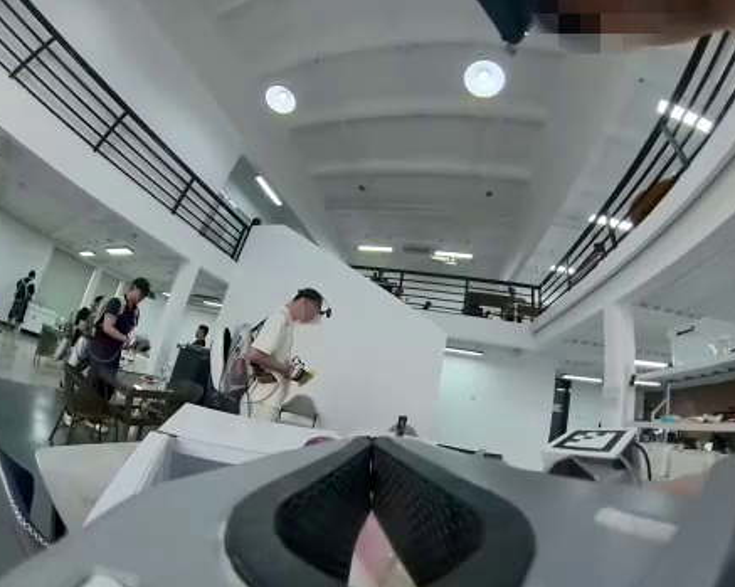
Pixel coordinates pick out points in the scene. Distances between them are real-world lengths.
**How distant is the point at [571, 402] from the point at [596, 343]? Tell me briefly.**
2.99m or so.

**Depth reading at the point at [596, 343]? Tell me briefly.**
The depth is 3.79m.

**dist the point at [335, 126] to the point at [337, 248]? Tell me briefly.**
They're about 3.69m apart.

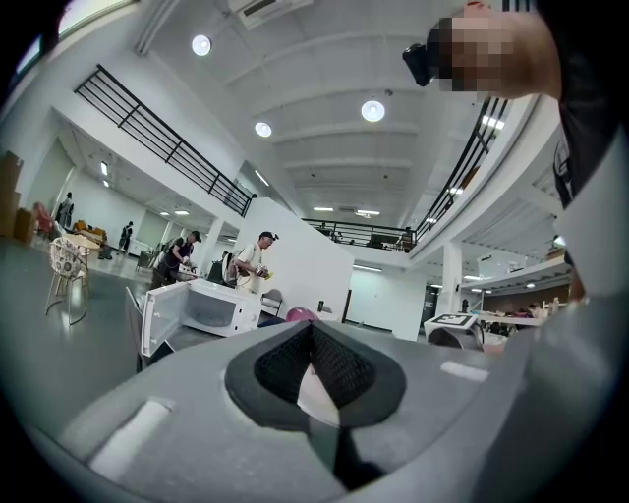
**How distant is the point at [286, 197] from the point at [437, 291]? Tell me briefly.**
8.43m or so.

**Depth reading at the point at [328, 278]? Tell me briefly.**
The depth is 3.37m.

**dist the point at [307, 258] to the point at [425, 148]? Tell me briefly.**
They're about 4.74m apart.

